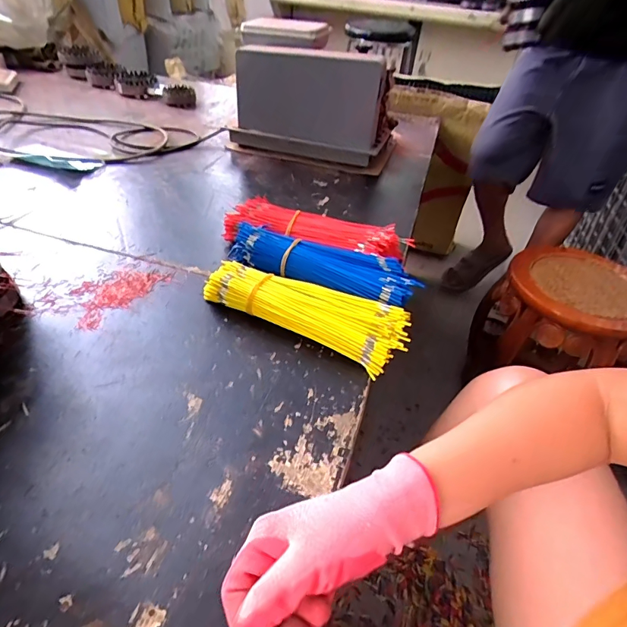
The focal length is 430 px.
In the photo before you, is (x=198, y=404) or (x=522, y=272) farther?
(x=522, y=272)

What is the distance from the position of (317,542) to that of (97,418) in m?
0.273

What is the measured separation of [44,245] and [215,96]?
0.830 metres

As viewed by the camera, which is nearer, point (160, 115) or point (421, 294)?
point (160, 115)

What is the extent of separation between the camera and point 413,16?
2.293 metres

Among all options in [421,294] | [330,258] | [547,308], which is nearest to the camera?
[330,258]

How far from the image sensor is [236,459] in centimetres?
38.6

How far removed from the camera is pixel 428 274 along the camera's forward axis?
5.470 ft

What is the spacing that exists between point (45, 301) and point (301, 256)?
325 mm

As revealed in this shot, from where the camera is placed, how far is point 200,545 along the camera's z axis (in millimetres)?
330

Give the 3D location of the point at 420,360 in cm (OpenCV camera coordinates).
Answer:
(31.6, 13.7, 125.1)

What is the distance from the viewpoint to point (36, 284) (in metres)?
0.550

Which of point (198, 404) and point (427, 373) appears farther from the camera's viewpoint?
point (427, 373)

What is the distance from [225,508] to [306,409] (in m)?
0.121

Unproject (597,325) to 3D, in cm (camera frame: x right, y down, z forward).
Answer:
(56.4, 2.3, 84.4)

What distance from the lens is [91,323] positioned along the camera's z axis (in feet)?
1.661

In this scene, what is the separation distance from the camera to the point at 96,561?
1.049ft

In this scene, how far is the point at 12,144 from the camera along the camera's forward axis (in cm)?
90.8

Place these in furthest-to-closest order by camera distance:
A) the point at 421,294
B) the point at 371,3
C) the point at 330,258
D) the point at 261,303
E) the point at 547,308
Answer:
the point at 371,3
the point at 421,294
the point at 547,308
the point at 330,258
the point at 261,303

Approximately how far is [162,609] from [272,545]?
0.354 ft

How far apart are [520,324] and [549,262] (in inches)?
7.42

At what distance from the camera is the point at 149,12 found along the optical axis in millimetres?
1967

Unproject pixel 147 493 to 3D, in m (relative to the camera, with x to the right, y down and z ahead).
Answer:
(-0.141, 0.153, 0.362)
